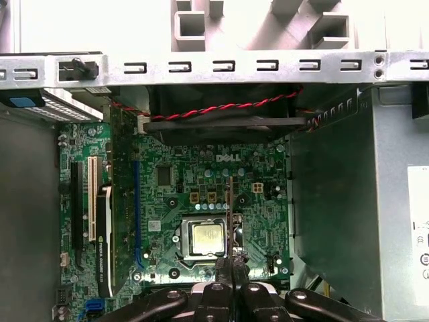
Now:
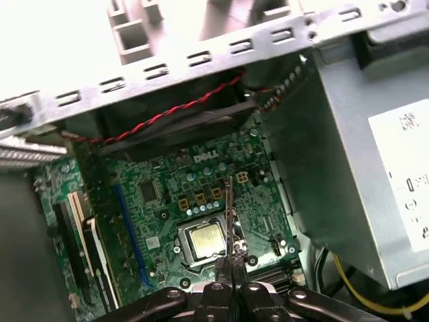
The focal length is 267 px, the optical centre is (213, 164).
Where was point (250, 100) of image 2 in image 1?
[300, 118]
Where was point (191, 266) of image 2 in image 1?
[184, 259]
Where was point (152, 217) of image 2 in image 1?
[160, 201]
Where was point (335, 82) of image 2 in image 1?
[385, 123]
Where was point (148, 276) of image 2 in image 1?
[141, 257]
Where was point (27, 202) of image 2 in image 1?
[48, 154]
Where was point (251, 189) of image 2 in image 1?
[262, 201]
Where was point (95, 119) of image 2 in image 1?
[149, 94]
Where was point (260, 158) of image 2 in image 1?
[279, 174]
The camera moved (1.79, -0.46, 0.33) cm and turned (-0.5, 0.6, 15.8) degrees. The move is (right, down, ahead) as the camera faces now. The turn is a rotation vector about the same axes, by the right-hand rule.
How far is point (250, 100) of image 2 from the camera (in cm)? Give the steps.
In image 1: (300, 118)
Lens distortion: small
Corrected for the turn = (300, 118) rotated by (0.5, -0.6, -15.8) degrees = (281, 94)
Parallax in x = 281 - 250 = 31 px
Pixels from centre = 281 - 213 = 68 px
Depth = (focal length * move right - pixels from centre * move ahead) / parallax = (267 * 1.79 - 68 * 0.33) / 31 = (477.93 - 22.44) / 31 = 455.49 / 31 = 14.7 cm
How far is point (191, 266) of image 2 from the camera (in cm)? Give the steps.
In image 1: (184, 259)
Lens distortion: small
Corrected for the turn = (184, 259) rotated by (0.5, -0.6, -15.8) degrees = (208, 261)
Parallax in x = 208 - 191 = 17 px
Pixels from centre = 208 - 213 = -5 px
Depth = (focal length * move right - pixels from centre * move ahead) / parallax = (267 * 1.79 - (-5) * 0.33) / 17 = (477.93 - (-1.65)) / 17 = 479.58 / 17 = 28.2 cm
